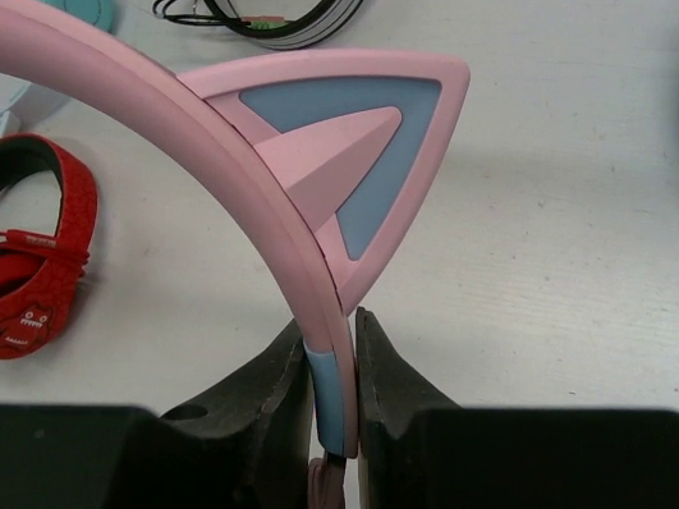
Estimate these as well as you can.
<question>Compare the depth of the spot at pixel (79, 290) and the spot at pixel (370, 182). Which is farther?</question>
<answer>the spot at pixel (79, 290)</answer>
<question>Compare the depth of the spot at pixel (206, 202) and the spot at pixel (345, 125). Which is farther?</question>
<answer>the spot at pixel (206, 202)</answer>
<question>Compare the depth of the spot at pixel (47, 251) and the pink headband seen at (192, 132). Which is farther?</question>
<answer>the spot at pixel (47, 251)</answer>
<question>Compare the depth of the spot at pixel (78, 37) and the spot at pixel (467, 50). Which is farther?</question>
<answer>the spot at pixel (467, 50)</answer>
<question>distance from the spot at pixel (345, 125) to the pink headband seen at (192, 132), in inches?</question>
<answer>1.1 inches</answer>
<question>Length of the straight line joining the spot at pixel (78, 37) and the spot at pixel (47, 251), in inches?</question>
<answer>12.9 inches</answer>
